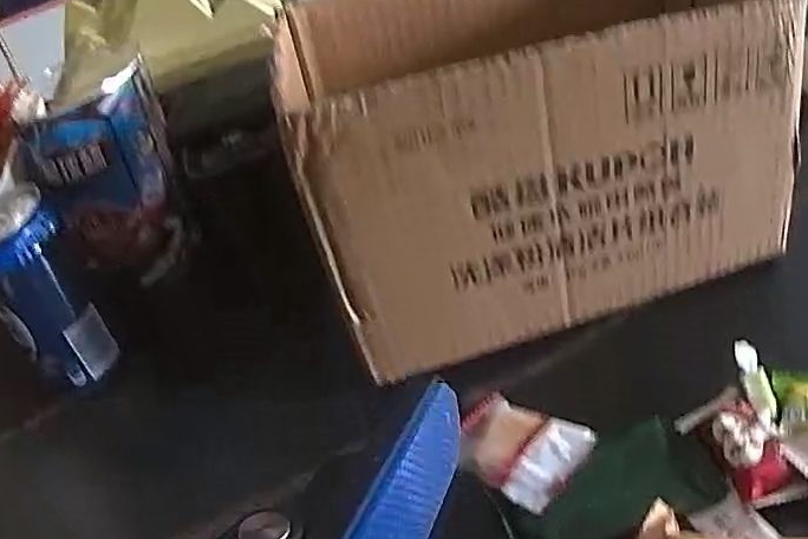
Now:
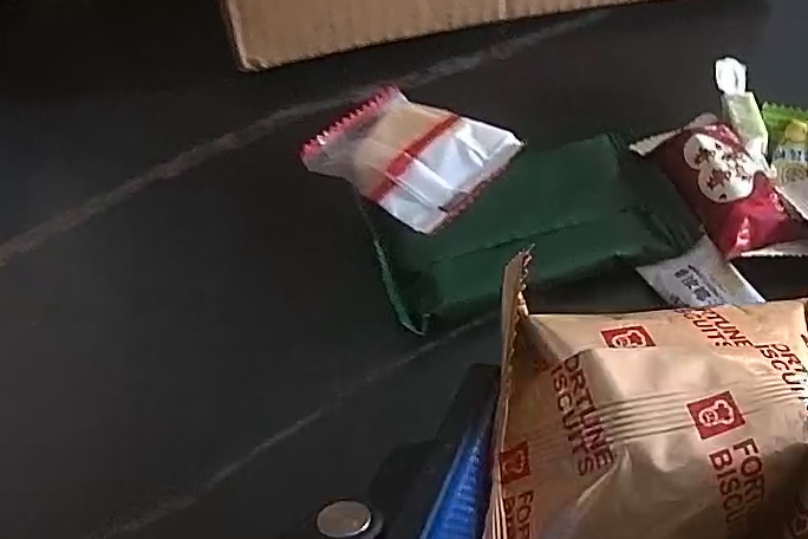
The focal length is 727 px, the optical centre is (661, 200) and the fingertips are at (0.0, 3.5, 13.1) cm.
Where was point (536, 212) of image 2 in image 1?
[611, 486]
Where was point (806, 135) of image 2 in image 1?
[805, 396]
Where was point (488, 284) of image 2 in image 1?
out of view
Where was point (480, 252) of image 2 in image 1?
[574, 519]
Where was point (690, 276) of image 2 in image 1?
[723, 520]
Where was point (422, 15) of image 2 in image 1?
[507, 334]
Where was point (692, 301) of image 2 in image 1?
[726, 538]
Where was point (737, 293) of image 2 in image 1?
[757, 531]
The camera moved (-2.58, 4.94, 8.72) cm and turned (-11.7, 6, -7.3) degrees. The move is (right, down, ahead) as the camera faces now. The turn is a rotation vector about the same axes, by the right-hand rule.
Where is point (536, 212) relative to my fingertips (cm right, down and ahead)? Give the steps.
Same point in image 1: (611, 486)
Lens distortion: too large to triangulate
Estimated depth ~ 20.6 cm
Right of the camera = (x - centre x) * depth / focal length = (536 - 661) * 20.6 / 727 = -3.5 cm
Down from the camera = (y - centre y) * depth / focal length = (212 - 200) * 20.6 / 727 = 0.3 cm
Offset = (right, down, depth) - fingertips = (-3.5, 0.3, 20.6) - (0.0, 3.5, 13.1) = (-3.5, -3.2, 7.5) cm
Is that point where the fingertips would close? no
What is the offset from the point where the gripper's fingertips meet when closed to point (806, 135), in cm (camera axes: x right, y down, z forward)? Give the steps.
Same point in image 1: (805, 396)
Lens distortion: too large to triangulate
Estimated depth ~ 24.1 cm
Right of the camera = (x - centre x) * depth / focal length = (806 - 661) * 24.1 / 727 = 4.8 cm
Down from the camera = (y - centre y) * depth / focal length = (135 - 200) * 24.1 / 727 = -2.2 cm
Offset = (right, down, depth) - fingertips = (4.8, -2.2, 24.1) - (0.0, 3.5, 13.1) = (4.8, -5.7, 11.0) cm
Is that point where the fingertips would close? no
